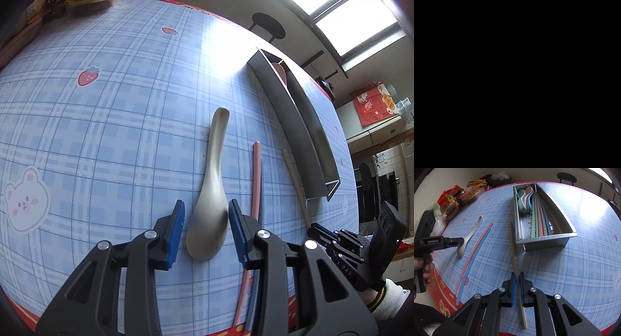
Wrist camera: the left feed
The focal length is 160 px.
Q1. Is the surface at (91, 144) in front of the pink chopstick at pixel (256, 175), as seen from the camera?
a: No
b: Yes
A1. b

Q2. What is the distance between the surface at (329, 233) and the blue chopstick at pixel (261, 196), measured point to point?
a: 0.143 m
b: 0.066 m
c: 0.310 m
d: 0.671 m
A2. a

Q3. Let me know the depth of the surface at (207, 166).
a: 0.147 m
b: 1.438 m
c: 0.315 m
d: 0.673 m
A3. a

